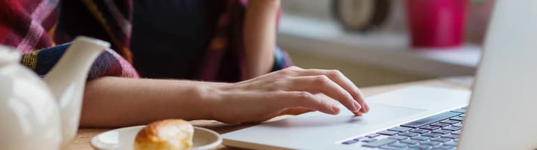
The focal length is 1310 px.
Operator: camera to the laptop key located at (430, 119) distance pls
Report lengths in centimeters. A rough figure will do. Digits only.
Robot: 153
